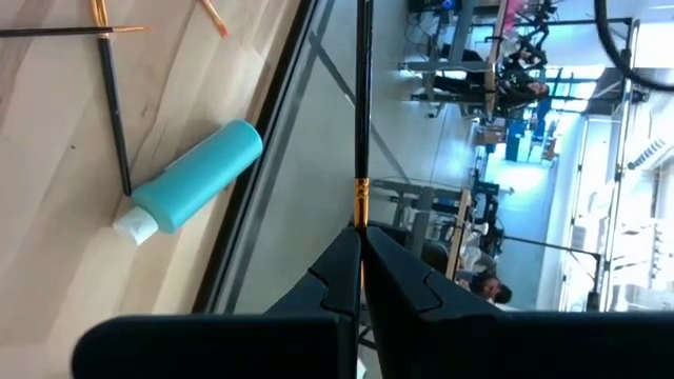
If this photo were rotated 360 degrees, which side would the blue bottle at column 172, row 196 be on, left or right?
left
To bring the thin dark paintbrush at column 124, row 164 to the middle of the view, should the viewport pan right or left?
left
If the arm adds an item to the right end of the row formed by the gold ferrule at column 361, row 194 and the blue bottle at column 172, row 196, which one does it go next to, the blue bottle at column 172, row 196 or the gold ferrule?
the gold ferrule
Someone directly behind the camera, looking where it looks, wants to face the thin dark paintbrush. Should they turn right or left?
left
